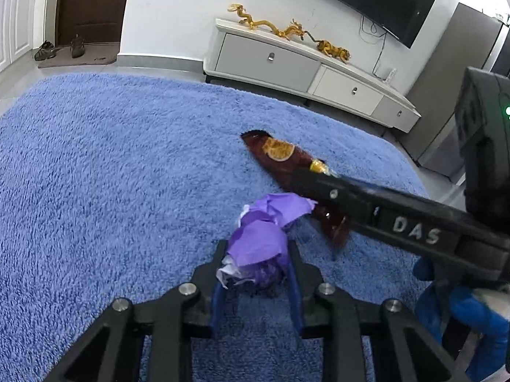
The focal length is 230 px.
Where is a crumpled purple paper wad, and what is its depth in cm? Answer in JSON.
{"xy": [261, 238], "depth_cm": 10.3}
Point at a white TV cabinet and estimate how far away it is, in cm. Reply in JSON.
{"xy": [316, 69], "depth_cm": 120.6}
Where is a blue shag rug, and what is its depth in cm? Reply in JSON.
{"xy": [96, 179], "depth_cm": 12.7}
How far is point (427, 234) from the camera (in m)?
0.072
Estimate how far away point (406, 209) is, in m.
0.079
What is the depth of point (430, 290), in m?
0.099
